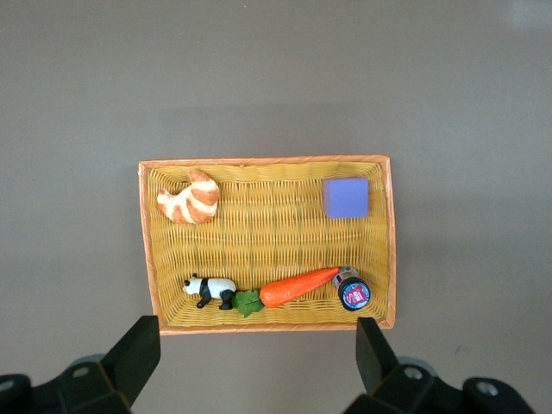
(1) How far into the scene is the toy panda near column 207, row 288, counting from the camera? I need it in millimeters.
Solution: 568 millimeters, roughly.
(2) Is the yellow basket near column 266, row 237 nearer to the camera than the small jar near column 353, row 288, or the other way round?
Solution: The small jar, it seems.
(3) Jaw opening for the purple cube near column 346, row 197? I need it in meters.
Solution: Just about 0.070 meters.
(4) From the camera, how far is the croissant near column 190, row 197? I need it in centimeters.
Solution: 53.7 centimeters or so.
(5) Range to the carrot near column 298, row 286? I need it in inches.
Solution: The camera is 22.5 inches from the carrot near column 298, row 286.
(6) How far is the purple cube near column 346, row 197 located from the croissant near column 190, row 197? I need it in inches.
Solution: 9.8 inches
